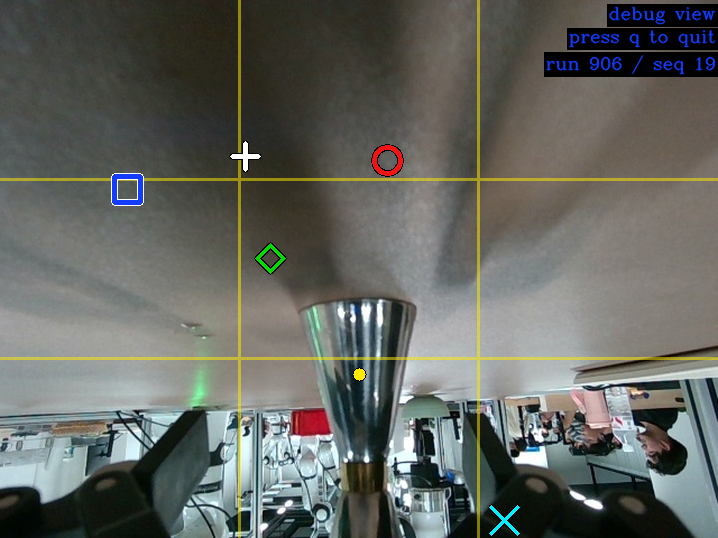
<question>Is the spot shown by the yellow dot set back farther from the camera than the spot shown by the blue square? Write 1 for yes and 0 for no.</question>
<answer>1</answer>
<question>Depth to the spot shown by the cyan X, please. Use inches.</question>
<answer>3.4in.</answer>
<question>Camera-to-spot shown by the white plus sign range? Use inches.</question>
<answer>2.4in.</answer>
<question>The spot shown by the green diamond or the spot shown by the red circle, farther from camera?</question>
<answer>The spot shown by the green diamond.</answer>
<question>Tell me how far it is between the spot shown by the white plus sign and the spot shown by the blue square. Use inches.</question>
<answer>0.8in.</answer>
